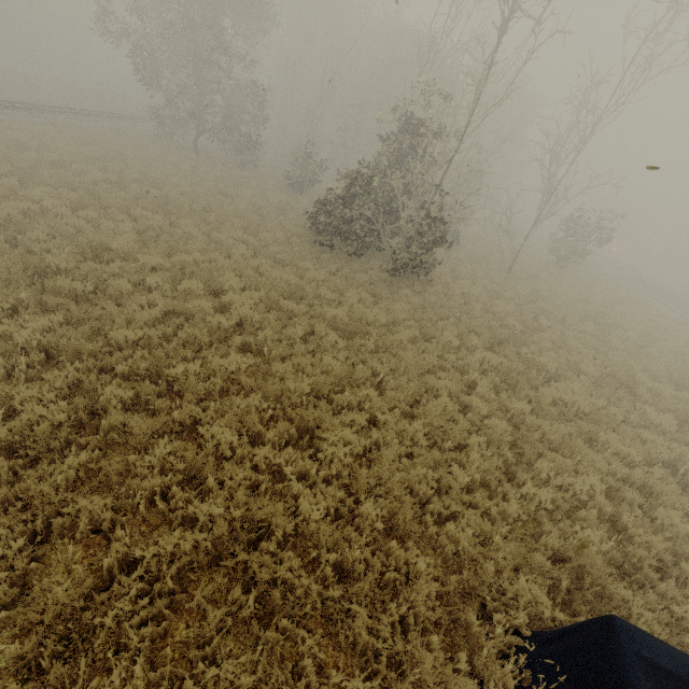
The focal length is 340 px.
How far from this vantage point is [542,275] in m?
21.8

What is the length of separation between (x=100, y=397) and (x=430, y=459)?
17.7 feet

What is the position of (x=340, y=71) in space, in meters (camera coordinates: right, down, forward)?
(-0.26, -19.15, 24.17)

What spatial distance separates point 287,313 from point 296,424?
168 inches

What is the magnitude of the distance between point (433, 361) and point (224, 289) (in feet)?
19.8

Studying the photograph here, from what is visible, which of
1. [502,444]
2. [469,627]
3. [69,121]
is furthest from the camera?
[69,121]

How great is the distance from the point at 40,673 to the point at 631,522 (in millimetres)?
8666

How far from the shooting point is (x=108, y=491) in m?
4.66

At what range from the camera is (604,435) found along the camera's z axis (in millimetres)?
8086

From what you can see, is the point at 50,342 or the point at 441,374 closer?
the point at 50,342

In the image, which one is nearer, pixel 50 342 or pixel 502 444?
pixel 50 342

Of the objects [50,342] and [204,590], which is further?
[50,342]

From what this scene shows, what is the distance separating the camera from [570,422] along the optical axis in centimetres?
905

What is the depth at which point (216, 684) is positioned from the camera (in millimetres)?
3238

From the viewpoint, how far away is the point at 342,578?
4512mm

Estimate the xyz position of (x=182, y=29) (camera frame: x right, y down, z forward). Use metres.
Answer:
(-10.09, -19.61, 21.45)

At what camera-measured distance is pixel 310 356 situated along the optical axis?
25.8ft

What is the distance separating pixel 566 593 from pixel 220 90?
102 ft

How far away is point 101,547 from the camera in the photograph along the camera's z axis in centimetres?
406

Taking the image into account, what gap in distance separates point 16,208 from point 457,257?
60.5 feet

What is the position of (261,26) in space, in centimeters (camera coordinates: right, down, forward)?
(-558, -2127, 2303)

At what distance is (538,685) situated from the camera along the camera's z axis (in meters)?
3.69

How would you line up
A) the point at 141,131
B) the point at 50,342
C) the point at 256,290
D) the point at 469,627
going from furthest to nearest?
the point at 141,131
the point at 256,290
the point at 50,342
the point at 469,627
